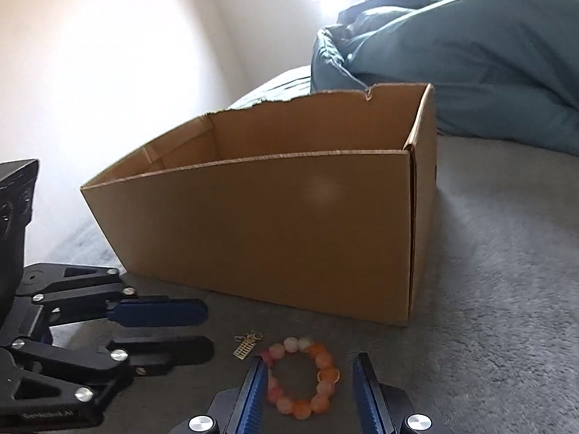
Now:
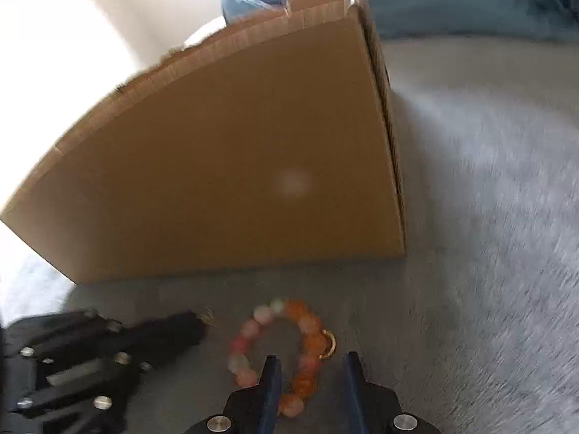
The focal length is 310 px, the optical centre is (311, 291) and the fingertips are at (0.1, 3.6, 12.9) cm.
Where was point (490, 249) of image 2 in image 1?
[472, 335]
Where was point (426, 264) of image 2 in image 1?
[420, 335]
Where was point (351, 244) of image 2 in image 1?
[369, 307]
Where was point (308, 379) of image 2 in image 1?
[320, 398]
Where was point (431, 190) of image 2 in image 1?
[441, 280]
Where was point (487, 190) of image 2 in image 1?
[485, 289]
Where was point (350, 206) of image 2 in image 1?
[372, 278]
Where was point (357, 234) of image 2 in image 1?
[374, 300]
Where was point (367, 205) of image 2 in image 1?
[384, 279]
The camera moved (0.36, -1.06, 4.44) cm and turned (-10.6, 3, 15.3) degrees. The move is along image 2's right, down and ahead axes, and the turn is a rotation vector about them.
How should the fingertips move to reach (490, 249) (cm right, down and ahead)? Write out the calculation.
In image 1: (472, 335)
Lens distortion: significant, but it mostly cancels in the depth
Without the rotation = (472, 335) rotated by (10.6, -3, -15.3) degrees = (451, 237)
Parallax in x = 451 - 490 = -39 px
Pixels from centre = 451 - 311 = 140 px
Depth = (focal length * move right - pixels from centre * move ahead) / parallax = (310 * 0.36 - 140 * 4.44) / (-39) = (111.6 - 621.6) / (-39) = -510 / (-39) = 13.1 cm
Right of the camera ~ 8.7 cm
Down from the camera ~ -2.1 cm
From the fingertips = (right, down, depth) - fingertips = (8.7, -2.1, 13.1) - (0.1, 3.6, 12.9) = (8.6, -5.7, 0.2) cm
Between the fingers? no
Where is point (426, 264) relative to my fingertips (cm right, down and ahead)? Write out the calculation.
In image 1: (420, 335)
Lens distortion: too large to triangulate
Depth ~ 13.3 cm
Right of the camera ~ 5.2 cm
Down from the camera ~ -1.3 cm
From the fingertips = (right, down, depth) - fingertips = (5.2, -1.3, 13.3) - (0.1, 3.6, 12.9) = (5.1, -4.9, 0.4) cm
Between the fingers? no
